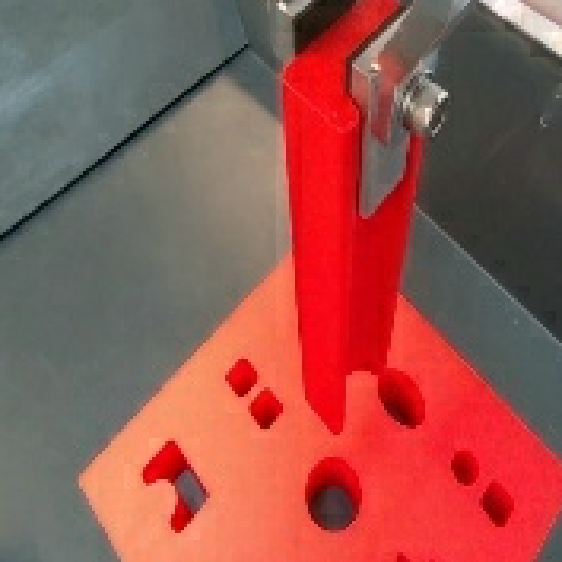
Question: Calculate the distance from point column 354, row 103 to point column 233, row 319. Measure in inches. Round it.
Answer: It comes to 10 in.

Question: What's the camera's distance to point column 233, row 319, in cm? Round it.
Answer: Depth: 37 cm.

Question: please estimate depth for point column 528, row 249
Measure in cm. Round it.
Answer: It's about 39 cm away.

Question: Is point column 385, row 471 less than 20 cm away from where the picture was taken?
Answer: No

